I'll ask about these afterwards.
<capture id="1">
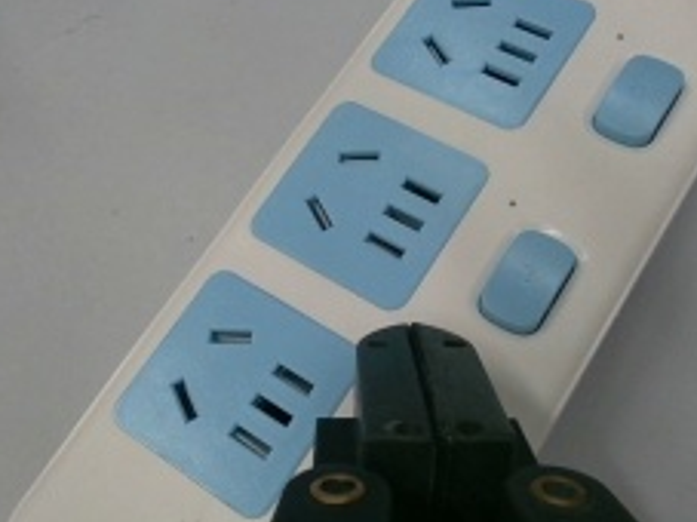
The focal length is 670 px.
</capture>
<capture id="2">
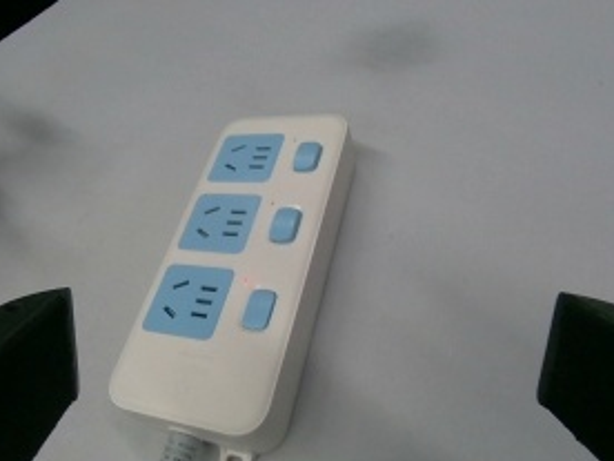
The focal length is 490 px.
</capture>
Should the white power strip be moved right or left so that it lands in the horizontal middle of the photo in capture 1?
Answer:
Left
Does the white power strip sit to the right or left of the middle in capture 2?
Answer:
Left
